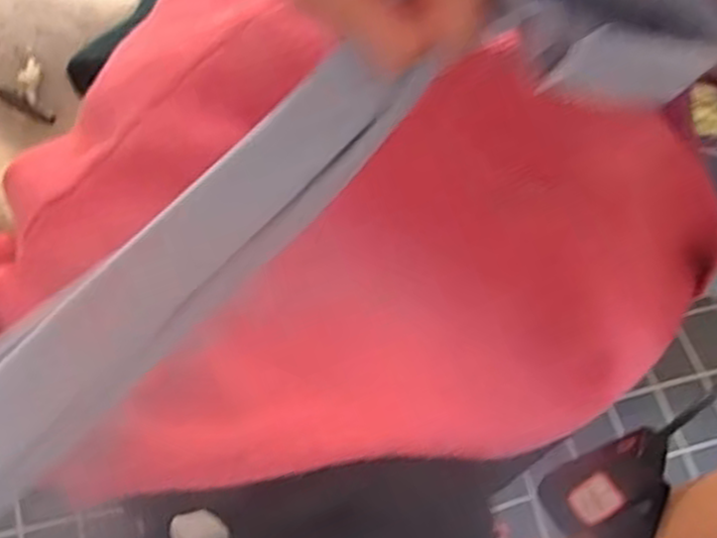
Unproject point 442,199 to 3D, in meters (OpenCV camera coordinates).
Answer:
(0.049, -0.041, 0.448)

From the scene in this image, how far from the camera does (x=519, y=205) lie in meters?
0.452

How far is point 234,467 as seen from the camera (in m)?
0.389

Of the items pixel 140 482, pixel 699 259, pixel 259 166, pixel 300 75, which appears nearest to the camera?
pixel 259 166

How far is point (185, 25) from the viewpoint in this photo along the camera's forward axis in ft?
1.514

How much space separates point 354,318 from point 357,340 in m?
0.013

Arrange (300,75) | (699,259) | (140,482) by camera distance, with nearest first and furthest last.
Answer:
(140,482)
(300,75)
(699,259)

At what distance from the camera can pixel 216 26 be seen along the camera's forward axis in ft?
1.476

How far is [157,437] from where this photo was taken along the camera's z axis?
1.285 ft

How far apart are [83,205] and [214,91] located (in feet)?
0.331

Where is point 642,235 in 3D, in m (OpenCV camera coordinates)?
(0.176, -0.020, 0.477)

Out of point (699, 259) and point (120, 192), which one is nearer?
point (120, 192)

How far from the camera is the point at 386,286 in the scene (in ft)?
1.428

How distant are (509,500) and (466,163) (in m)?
0.253

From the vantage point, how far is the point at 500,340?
0.443 m

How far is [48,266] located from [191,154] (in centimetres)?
11.0

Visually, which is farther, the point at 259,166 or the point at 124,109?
the point at 124,109

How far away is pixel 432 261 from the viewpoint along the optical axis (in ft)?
1.453

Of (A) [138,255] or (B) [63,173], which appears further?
(B) [63,173]

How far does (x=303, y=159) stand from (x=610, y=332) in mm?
248

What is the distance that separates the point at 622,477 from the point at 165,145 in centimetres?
30.1

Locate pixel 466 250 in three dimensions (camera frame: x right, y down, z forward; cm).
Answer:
(6.3, -1.0, 44.7)

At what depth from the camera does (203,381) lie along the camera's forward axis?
40.6 centimetres
